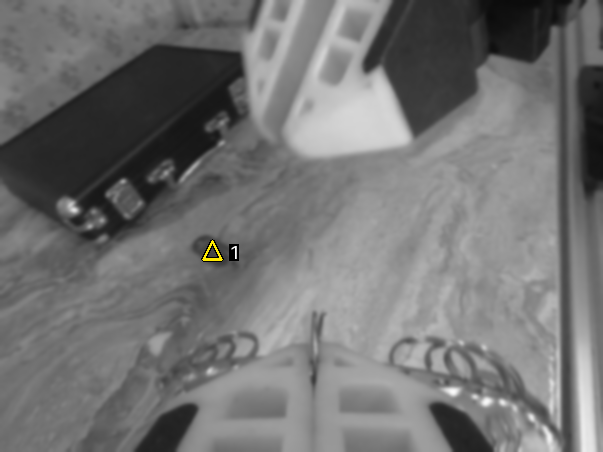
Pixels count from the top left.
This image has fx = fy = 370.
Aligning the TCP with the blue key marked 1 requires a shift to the left.
